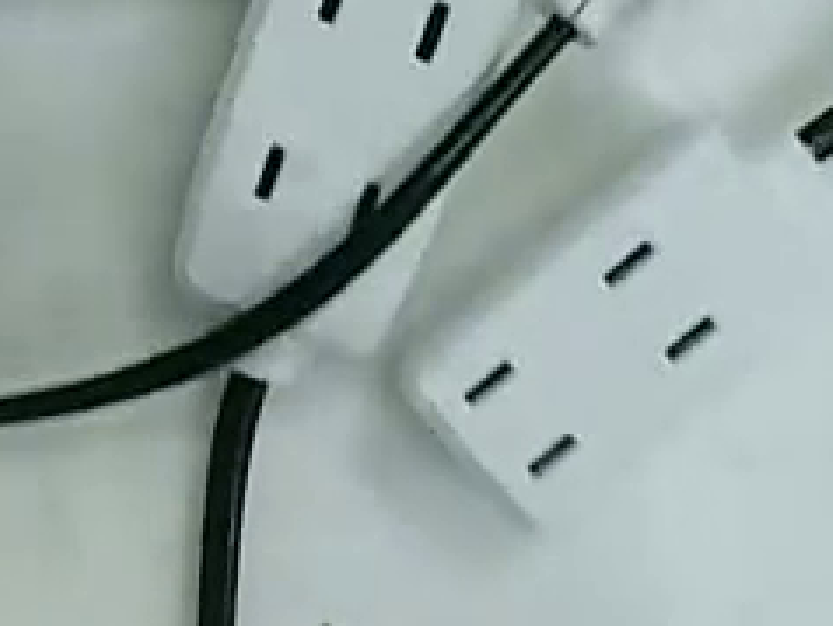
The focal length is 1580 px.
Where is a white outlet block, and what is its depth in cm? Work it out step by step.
Location: (652, 299)
Edges: (473, 461), (810, 166)
Apparent size = √((810 - 473)² + (461 - 166)²) = 448 px
Real size ≈ 5.7 cm
Depth = focal length · real size / apparent size = 1580 · 5.7 / 448 = 20.1 cm
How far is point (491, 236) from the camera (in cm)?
20.8
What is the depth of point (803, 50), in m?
0.201
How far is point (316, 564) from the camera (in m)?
0.220
